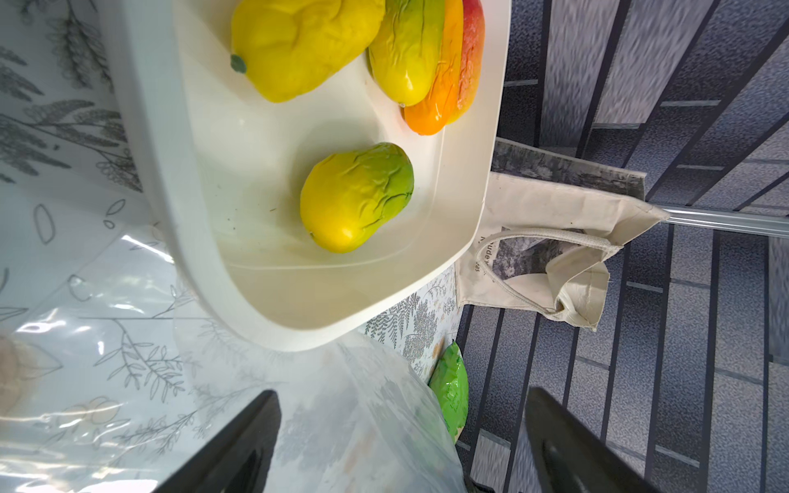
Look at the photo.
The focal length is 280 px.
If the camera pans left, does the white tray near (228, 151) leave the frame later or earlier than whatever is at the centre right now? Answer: later
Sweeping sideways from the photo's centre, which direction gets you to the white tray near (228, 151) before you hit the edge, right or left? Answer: left
